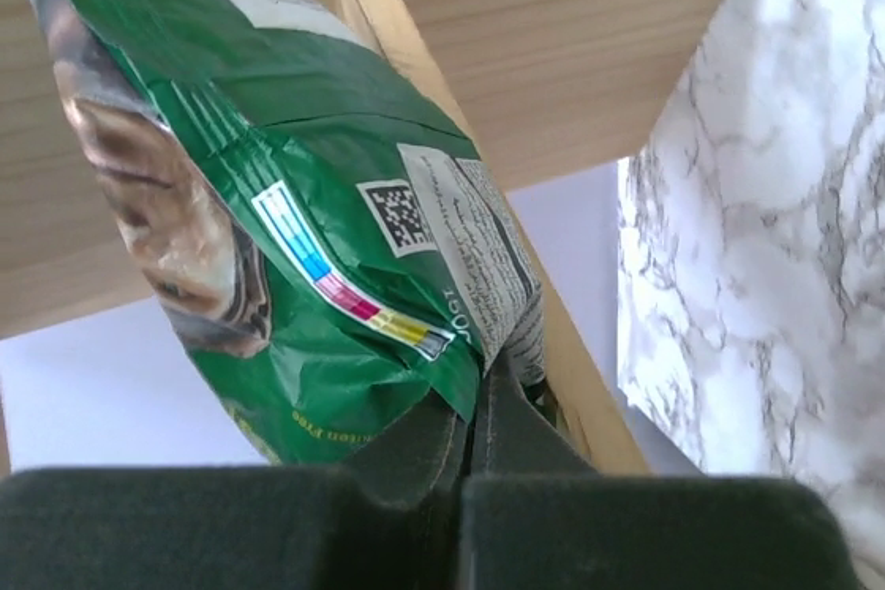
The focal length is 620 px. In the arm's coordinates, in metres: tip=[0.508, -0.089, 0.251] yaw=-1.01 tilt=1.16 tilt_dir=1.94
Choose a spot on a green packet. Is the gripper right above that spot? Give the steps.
Green packet: pixel (316, 119)
Where the gripper would land: (483, 362)
Gap right in the image ≈ -0.015 m
Gap up in the image ≈ 0.060 m
Image right, in the arm's axes = (cos(yaw), sin(yaw)) = (cos(-1.01), sin(-1.01)) = (0.532, -0.847)
Image up, in the arm's axes = (-sin(yaw), cos(yaw)) = (0.847, 0.532)
Move = gap right · image right + gap up · image up = -0.015 · (0.532, -0.847) + 0.060 · (0.847, 0.532) = (0.043, 0.045) m
Target = tip + move = (0.508, -0.089) + (0.043, 0.045) = (0.551, -0.044) m
Distance to move = √(0.043² + 0.045²) = 0.062 m
Lined up (within 0.02 m)? 0.062 ≥ 0.02, so no
